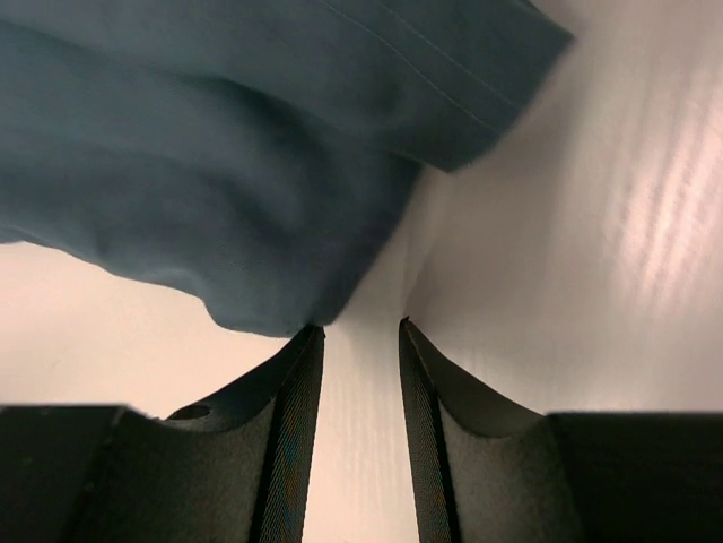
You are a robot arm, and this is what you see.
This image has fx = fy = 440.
> I need the actual distance from the spot at pixel column 313, row 516 to the spot at pixel column 121, row 74, not the on-screen one. (Unit: centimetres)
23.1cm
> For this image, is the spot at pixel column 175, row 205 less than 26cm away from the camera? True or false?
true
> I need the actual distance from the spot at pixel column 411, row 252 to the spot at pixel column 125, row 385, not the on-screen one. (Unit: centimetres)
21.4cm
> I need to know: is the spot at pixel column 668, row 187 over 8.8cm from the camera? True or false?
true
> Which has the larger distance to the camera, the spot at pixel column 121, row 74 or the spot at pixel column 125, row 385?
the spot at pixel column 125, row 385
> Of the spot at pixel column 196, row 216 and the spot at pixel column 313, row 516, which sits deeper in the scene?
the spot at pixel column 313, row 516
> How far is the spot at pixel column 411, row 252 from me, looking through this camera (centimetres)?
15.3cm
> Measure the spot at pixel column 196, row 216 to the spot at pixel column 668, row 187, straight line. (Unit: centimetres)
14.8cm
